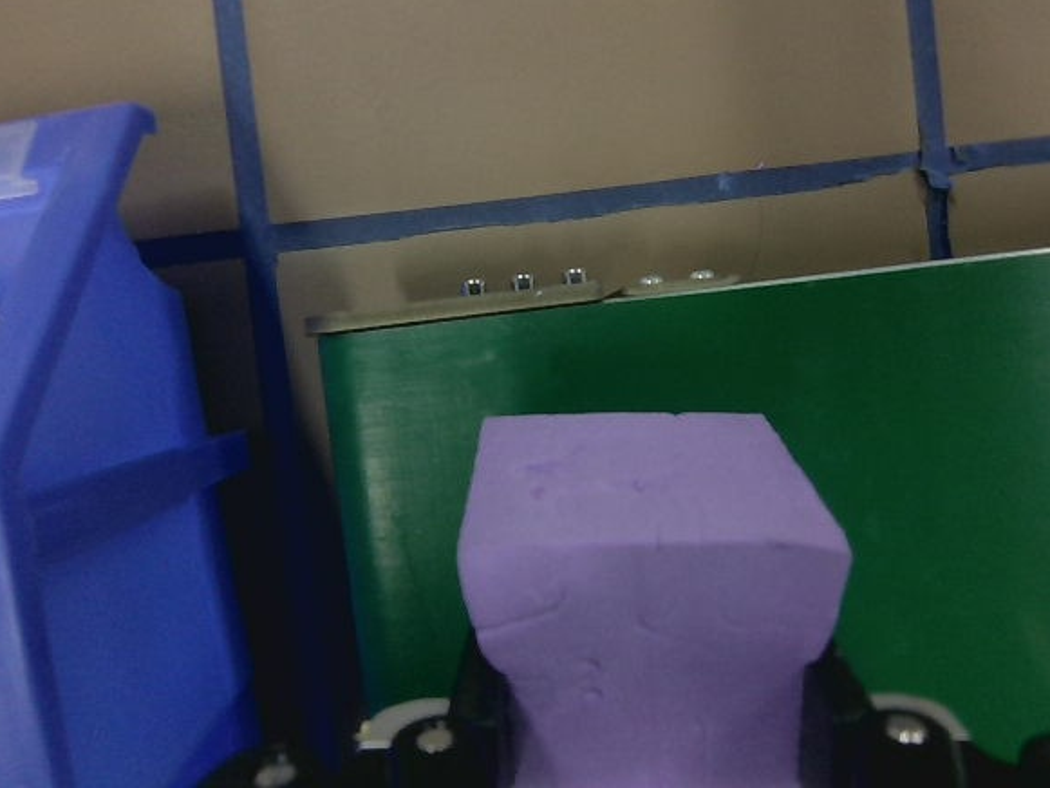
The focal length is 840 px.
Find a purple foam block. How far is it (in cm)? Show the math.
Position in the image: (655, 561)
Endpoints: (467, 600), (839, 600)
Apparent size = 839 − 467 = 372 px
Actual size ≈ 5.6 cm
Distance from the camera = focal length × actual size ÷ apparent size = 840 × 5.6 ÷ 372 = 12.6 cm
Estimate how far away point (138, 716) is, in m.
0.198
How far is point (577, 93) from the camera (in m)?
0.282
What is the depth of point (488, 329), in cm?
22.6
